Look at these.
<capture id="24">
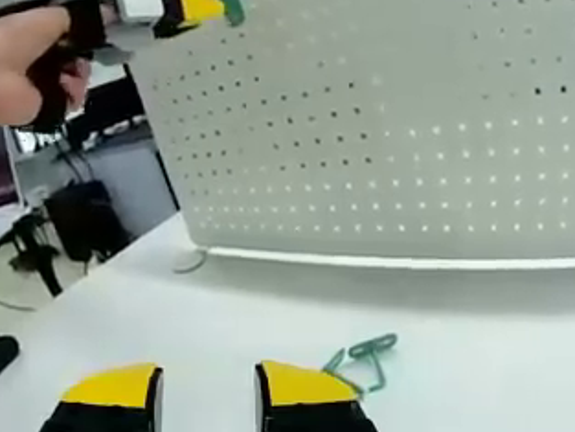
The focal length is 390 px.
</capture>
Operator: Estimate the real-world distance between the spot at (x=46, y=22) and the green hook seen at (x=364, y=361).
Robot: Approx. 35.0 centimeters.
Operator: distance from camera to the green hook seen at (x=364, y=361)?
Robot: Approx. 31.9 centimeters.
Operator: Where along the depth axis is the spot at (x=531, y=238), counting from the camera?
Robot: Approx. 34.1 centimeters.
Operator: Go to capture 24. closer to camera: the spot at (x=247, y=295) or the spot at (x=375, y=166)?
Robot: The spot at (x=375, y=166).
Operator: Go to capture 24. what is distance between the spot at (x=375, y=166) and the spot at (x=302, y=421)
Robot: Approx. 33.4 centimeters.
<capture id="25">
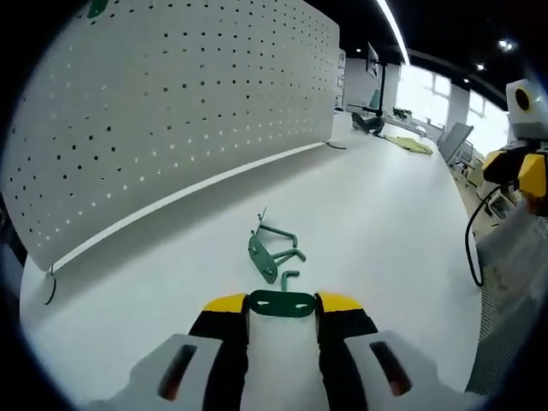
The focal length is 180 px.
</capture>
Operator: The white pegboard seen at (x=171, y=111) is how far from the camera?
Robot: Approx. 17.2 centimeters.
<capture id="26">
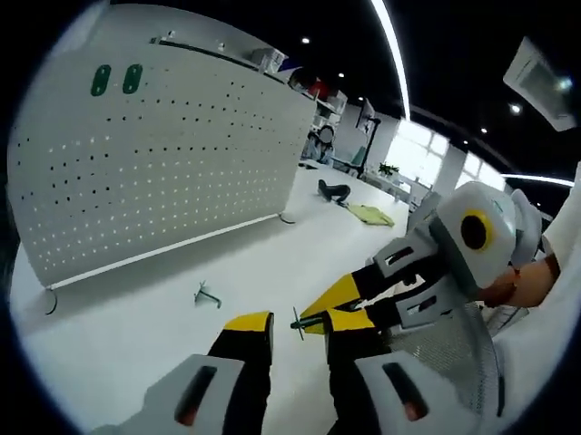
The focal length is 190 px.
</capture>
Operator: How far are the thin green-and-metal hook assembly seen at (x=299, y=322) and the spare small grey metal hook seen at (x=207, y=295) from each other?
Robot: Approx. 21.4 centimeters.
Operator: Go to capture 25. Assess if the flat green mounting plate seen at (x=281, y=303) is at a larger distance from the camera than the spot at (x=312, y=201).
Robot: No.
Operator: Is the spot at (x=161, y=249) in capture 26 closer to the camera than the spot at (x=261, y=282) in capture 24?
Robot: Yes.
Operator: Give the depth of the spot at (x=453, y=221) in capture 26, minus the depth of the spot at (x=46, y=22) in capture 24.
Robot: -7.8 centimeters.
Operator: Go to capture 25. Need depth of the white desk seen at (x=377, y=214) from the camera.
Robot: Approx. 22.1 centimeters.
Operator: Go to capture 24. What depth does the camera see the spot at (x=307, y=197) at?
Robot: Approx. 44.8 centimeters.
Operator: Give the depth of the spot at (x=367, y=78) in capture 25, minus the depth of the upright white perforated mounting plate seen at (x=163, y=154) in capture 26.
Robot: 339.6 centimeters.
